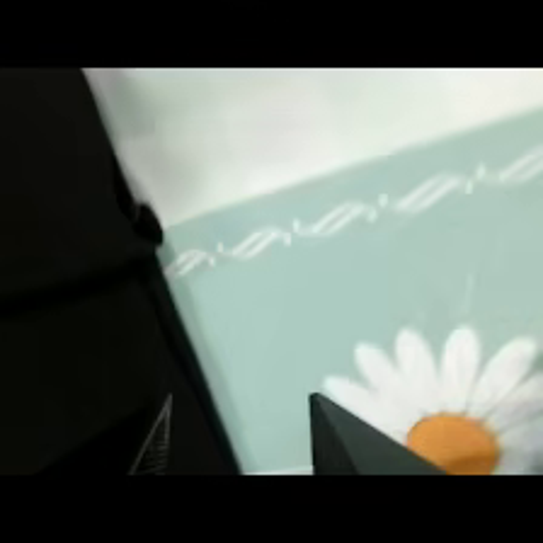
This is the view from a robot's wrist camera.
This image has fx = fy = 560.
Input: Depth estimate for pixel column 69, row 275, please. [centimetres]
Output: 29.0 centimetres.
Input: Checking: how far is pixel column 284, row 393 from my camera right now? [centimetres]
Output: 28.0 centimetres.
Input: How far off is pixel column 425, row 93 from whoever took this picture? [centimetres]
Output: 21.5 centimetres.
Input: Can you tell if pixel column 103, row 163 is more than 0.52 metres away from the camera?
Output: Nope.
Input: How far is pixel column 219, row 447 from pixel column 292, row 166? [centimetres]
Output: 15.6 centimetres.
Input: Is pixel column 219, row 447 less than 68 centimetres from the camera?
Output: Yep.
